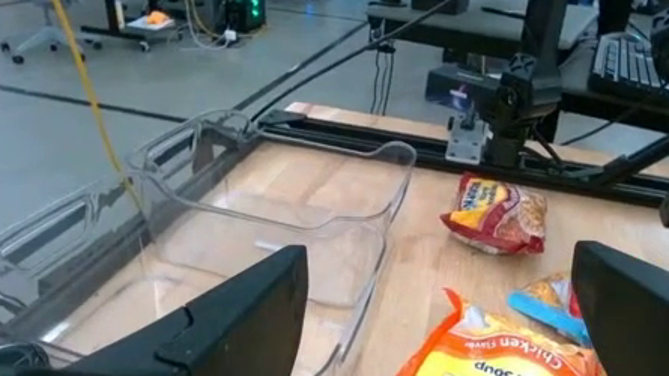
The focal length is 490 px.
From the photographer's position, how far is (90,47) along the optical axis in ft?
13.454

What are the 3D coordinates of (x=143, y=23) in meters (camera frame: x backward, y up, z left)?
(-4.260, 1.391, 1.595)

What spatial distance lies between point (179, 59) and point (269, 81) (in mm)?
857

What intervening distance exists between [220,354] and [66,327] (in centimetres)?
42.9

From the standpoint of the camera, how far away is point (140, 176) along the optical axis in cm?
47.1

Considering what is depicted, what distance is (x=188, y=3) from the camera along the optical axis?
4.419 metres

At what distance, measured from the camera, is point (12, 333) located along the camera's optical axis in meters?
0.402

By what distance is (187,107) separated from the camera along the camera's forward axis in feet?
10.266

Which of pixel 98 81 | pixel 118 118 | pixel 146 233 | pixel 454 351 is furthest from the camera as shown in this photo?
pixel 98 81

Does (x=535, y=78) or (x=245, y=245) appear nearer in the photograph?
(x=245, y=245)

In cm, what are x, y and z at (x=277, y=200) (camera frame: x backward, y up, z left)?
(-61.8, -1.6, 6.9)

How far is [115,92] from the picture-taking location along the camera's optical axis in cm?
329.4

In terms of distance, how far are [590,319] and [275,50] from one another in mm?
4499

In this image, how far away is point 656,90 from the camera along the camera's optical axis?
2.640ft

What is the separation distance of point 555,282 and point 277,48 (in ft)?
13.991

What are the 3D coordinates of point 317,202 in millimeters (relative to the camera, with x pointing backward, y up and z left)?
(-618, -18, 19)

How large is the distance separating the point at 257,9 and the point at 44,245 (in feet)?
15.775

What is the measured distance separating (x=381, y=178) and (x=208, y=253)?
0.861 ft

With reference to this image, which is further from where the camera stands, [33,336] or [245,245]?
[245,245]

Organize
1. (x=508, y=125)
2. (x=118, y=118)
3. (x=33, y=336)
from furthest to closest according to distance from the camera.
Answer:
(x=118, y=118)
(x=508, y=125)
(x=33, y=336)

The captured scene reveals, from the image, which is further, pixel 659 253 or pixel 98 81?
pixel 98 81

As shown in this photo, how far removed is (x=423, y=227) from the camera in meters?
0.573

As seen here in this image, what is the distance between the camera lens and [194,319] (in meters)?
0.074
